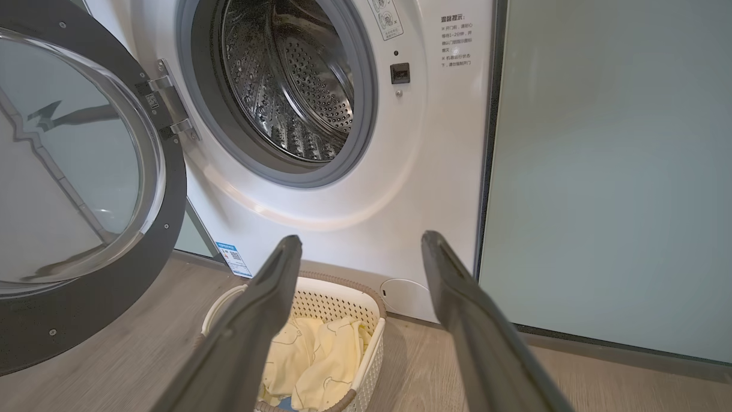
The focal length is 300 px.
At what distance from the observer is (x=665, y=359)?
43.2 cm

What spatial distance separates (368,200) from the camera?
0.467m

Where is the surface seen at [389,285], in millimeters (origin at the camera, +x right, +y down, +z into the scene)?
(42, 148, 552)

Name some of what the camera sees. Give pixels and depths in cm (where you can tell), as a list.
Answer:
- basket (339, 301): 55.3 cm
- pale green cabinet panel (611, 169): 30.1 cm
- steel drum (291, 78)

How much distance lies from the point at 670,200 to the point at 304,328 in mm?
572

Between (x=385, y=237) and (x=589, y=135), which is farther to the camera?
(x=385, y=237)

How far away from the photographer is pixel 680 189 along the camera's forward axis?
287 millimetres

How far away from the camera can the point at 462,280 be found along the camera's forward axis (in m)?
0.083

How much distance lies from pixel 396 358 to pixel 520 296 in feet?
0.835

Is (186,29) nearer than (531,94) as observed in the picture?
No

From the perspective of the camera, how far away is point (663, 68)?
240mm

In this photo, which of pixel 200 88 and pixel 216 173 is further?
pixel 216 173

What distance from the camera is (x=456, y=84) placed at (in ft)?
1.007

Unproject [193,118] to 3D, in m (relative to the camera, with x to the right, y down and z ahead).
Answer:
(-0.305, -0.154, 0.510)

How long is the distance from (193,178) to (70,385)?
1.787 feet

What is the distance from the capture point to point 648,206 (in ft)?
1.009

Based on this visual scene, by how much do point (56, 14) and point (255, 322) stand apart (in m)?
0.524

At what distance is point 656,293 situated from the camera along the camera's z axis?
363 mm
